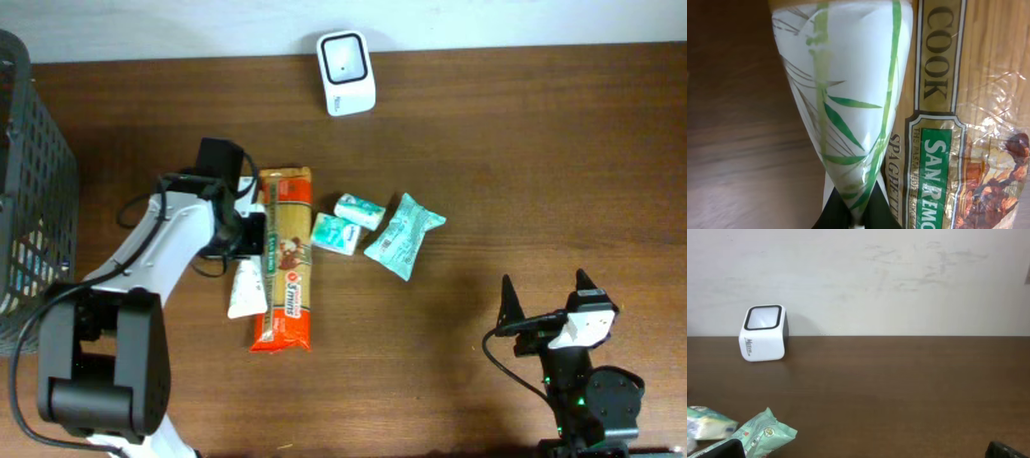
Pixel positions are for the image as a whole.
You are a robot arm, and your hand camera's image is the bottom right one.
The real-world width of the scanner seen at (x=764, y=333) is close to 94 mm.
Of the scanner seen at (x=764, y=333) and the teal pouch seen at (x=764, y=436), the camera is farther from the scanner.
